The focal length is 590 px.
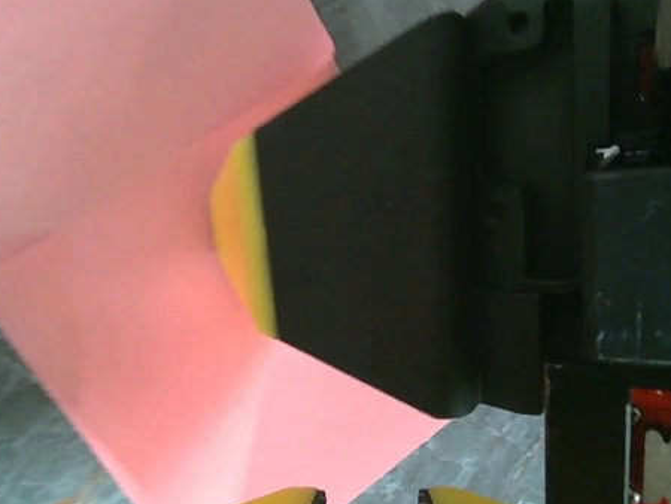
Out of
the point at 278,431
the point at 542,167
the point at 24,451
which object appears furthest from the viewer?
the point at 278,431

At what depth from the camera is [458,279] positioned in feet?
0.279

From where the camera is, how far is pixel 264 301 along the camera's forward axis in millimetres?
104

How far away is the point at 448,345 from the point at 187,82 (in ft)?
0.279

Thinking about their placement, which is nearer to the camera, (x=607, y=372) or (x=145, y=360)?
(x=607, y=372)

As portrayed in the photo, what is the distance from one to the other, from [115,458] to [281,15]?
0.353 ft

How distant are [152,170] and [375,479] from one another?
0.098 metres

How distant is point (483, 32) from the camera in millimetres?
82

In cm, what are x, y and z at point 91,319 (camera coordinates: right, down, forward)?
(-5.1, 1.4, 12.5)

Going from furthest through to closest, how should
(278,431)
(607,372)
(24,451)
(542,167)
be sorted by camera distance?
1. (278,431)
2. (24,451)
3. (542,167)
4. (607,372)

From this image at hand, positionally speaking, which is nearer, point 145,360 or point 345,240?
point 345,240

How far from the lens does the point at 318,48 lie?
5.78 inches

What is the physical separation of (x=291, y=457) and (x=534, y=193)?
0.096 metres

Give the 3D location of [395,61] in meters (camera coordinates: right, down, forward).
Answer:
(0.008, -0.026, 0.082)

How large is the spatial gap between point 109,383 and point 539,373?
0.090 metres

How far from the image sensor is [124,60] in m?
0.127

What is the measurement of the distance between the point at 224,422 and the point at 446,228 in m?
0.082

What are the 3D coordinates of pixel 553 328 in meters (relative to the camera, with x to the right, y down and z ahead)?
(0.033, 0.011, 0.086)

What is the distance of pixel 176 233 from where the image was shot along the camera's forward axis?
133mm

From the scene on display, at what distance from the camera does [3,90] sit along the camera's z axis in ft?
0.386

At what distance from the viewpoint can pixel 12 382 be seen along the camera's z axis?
119 millimetres

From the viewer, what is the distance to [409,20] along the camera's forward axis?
15.8cm

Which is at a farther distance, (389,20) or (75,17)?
(389,20)
